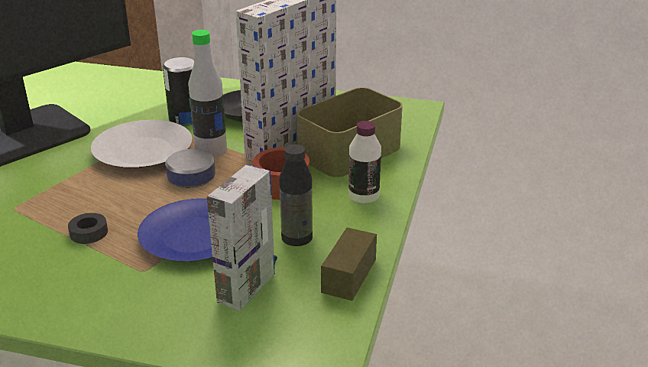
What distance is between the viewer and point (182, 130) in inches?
57.92

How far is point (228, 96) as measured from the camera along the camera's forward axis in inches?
62.70

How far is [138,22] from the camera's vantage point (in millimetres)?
2673

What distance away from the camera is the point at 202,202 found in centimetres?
126.2

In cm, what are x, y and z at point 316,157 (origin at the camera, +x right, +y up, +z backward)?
(-1.3, 4.7, -137.1)

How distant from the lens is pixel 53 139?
1461 mm

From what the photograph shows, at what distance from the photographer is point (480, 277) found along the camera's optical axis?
8.575ft

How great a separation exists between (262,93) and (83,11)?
431mm

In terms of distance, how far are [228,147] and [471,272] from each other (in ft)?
4.66

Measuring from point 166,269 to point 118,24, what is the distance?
2.062ft

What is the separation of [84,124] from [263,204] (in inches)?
24.94

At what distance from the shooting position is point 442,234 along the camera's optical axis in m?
2.83

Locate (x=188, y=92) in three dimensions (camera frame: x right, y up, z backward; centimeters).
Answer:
(-26.4, 17.6, -149.3)

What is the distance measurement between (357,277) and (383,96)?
18.89 inches

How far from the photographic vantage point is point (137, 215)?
1.25 meters

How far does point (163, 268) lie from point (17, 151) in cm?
47.5

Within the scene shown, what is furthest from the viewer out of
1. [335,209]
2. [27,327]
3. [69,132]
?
[69,132]

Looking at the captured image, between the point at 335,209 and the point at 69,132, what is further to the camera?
the point at 69,132

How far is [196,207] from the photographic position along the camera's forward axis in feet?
4.12

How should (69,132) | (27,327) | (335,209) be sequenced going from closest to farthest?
(27,327), (335,209), (69,132)

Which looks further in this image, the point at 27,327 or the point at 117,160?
the point at 117,160

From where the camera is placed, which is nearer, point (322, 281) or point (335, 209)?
point (322, 281)

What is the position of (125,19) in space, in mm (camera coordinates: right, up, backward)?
(-400, 331, -1548)
